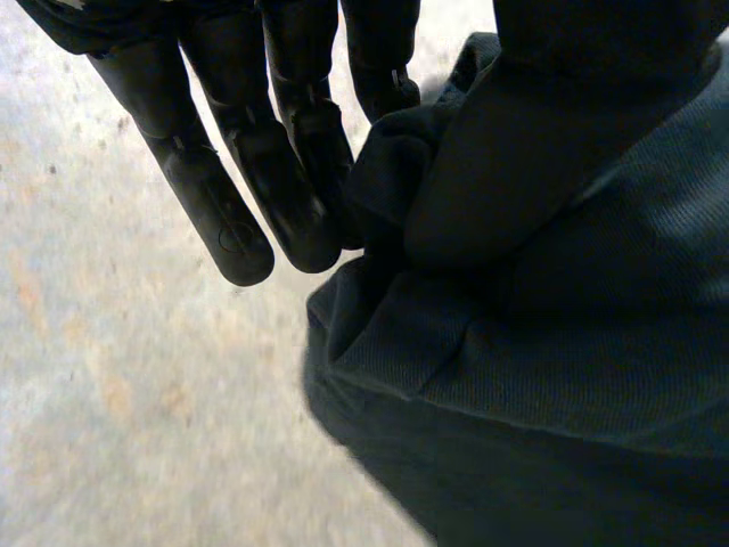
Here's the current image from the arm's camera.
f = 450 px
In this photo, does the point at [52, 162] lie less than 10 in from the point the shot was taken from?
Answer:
No.
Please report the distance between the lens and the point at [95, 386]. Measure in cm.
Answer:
Approximately 49.9 cm.
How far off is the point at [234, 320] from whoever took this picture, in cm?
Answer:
Approximately 53.6 cm.
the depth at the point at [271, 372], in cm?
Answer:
Approximately 52.4 cm.
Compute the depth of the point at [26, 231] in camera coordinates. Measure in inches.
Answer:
Approximately 21.2 in.
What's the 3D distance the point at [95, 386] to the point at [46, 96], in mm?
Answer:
Approximately 394 mm.
